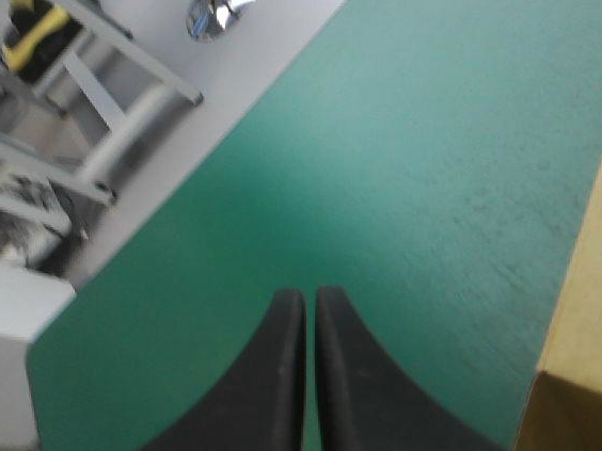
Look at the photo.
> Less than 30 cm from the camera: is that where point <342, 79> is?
No.
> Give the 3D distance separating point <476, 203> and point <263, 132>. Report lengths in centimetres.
Approximately 28.7 cm.
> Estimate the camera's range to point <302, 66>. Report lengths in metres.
Approximately 0.635 m.
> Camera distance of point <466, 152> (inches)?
Approximately 18.1 in.
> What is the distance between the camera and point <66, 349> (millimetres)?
Approximately 680 mm.
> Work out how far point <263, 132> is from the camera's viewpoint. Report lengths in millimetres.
Approximately 630 mm.
